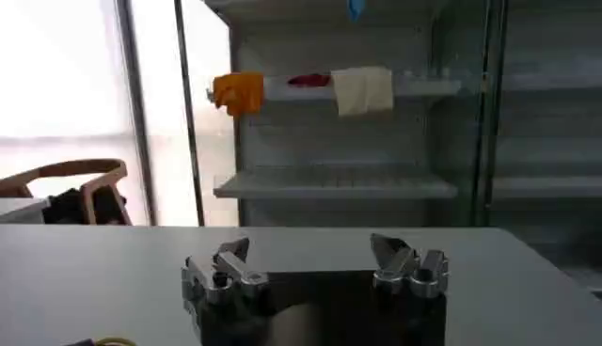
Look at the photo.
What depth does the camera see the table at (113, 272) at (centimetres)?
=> 49.2 centimetres
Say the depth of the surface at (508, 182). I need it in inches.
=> 44.5 inches
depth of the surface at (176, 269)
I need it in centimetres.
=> 49.4 centimetres
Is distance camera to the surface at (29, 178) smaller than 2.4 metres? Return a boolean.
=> true
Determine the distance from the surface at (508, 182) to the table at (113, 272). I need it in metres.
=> 1.238 metres
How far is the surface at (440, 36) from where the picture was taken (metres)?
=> 1.280 metres
